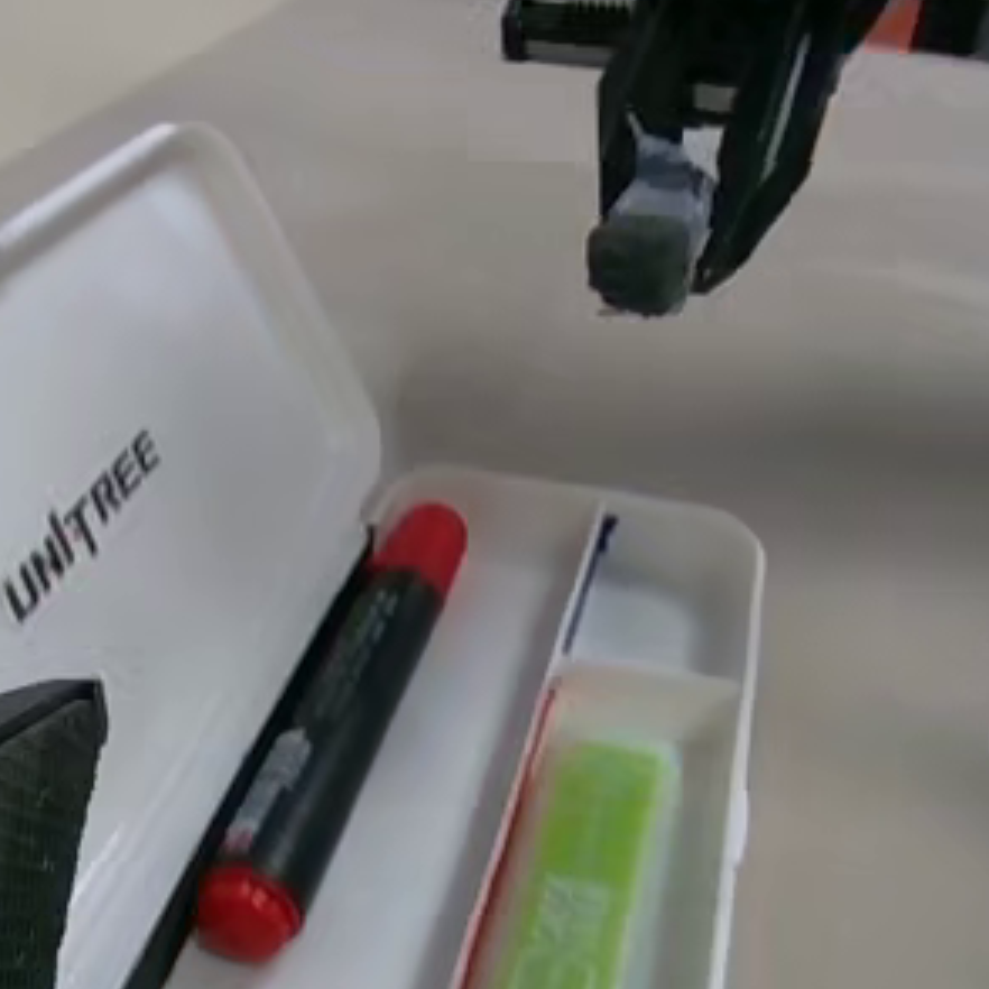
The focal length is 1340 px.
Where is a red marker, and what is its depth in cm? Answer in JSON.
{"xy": [290, 815], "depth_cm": 22.0}
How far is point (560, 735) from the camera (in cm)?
24.5
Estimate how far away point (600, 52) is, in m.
0.299
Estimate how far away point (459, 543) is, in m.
0.289
